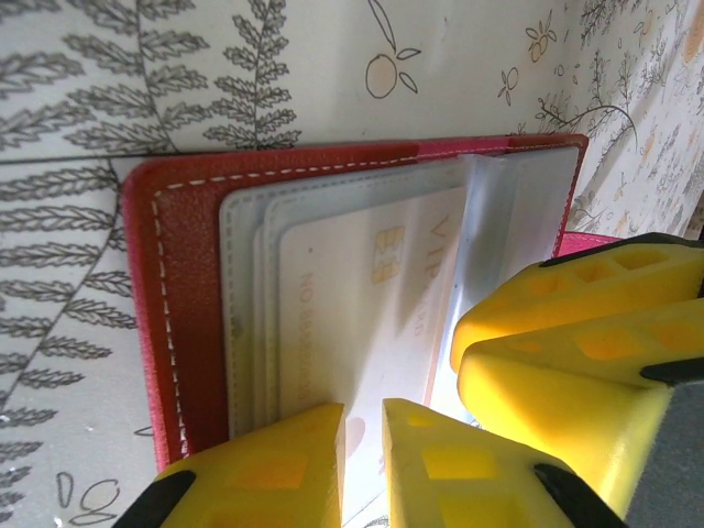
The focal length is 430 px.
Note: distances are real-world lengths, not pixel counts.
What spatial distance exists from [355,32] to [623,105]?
0.169 m

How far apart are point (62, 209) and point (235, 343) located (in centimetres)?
3.2

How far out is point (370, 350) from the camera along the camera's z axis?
9.9 cm

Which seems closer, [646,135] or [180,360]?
[180,360]

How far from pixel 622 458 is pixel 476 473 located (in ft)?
0.088

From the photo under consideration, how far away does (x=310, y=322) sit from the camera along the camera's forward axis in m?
0.081

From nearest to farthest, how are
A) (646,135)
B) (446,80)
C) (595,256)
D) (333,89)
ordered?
(333,89), (446,80), (595,256), (646,135)

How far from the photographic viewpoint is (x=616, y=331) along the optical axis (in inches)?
3.42

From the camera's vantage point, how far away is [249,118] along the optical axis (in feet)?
0.213

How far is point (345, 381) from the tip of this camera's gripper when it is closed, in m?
0.009

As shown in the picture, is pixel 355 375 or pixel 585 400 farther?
pixel 355 375

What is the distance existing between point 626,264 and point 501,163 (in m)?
0.044

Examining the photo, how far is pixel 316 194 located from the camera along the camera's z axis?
7.3 centimetres

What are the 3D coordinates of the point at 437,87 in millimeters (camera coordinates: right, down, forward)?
(18, -39, 94)

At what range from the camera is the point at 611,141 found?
194mm

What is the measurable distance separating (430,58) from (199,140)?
0.176 feet

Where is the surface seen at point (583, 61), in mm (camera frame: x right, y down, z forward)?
(77, -69, 143)

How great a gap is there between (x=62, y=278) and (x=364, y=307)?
0.181 ft

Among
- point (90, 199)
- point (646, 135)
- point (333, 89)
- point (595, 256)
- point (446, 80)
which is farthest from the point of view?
point (646, 135)

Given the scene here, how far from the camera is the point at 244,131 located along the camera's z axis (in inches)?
2.56

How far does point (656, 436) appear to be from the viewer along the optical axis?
0.072 metres

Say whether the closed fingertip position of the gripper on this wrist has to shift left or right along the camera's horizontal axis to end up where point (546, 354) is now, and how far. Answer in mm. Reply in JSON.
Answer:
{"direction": "right", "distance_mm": 37}

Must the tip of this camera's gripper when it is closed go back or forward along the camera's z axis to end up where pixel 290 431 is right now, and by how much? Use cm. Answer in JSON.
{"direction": "back", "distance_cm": 1.8}

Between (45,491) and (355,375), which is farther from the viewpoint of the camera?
(355,375)

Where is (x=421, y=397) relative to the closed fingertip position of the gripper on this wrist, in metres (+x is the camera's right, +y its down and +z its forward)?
(0.018, 0.005, 0.033)

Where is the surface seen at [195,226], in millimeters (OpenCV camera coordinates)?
(-23, -6, 61)

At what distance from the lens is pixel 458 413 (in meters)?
0.151
